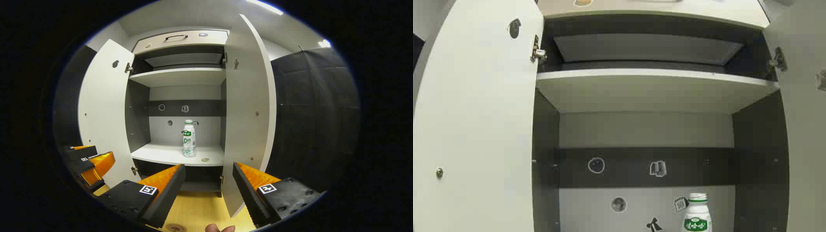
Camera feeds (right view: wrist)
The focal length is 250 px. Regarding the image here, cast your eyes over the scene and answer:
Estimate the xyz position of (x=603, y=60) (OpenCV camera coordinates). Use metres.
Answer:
(-0.048, -0.192, 0.742)

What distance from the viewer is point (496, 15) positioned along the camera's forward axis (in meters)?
0.273

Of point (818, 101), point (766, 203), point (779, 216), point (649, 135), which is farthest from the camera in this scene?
point (649, 135)

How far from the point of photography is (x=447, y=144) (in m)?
0.179

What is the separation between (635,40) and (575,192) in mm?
489

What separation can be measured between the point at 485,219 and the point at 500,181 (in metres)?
0.064

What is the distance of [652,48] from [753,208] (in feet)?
1.784

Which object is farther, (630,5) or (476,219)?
(630,5)

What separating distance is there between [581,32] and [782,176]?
0.567m

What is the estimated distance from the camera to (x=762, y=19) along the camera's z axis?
483 millimetres

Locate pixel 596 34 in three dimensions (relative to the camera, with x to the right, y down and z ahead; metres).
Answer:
(-0.054, -0.230, 0.581)

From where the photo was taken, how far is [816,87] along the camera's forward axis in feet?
1.081

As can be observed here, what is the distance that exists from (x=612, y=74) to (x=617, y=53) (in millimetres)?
253

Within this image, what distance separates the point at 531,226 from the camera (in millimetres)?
340

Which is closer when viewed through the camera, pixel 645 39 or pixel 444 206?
pixel 444 206

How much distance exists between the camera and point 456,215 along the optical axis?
170mm

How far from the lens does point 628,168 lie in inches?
26.33

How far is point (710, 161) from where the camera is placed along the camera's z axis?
2.231ft

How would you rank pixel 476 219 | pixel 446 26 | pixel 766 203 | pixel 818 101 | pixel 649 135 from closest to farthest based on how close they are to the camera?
pixel 446 26, pixel 476 219, pixel 818 101, pixel 766 203, pixel 649 135

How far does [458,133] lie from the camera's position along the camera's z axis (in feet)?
0.649

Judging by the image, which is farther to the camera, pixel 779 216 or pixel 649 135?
pixel 649 135

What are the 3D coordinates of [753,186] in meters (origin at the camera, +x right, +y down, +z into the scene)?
(0.345, 0.182, 0.546)

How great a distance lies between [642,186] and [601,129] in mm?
216
